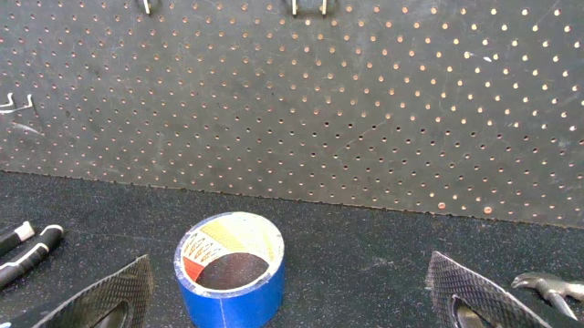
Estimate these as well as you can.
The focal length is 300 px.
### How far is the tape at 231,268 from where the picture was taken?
Maybe 28.6 cm.

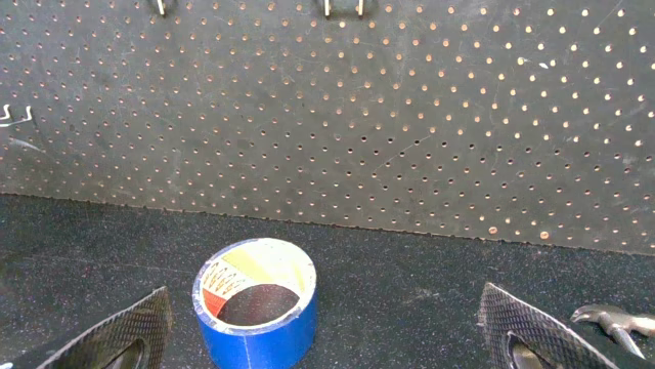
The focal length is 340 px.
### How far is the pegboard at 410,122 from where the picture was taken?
Maybe 31.8 cm.

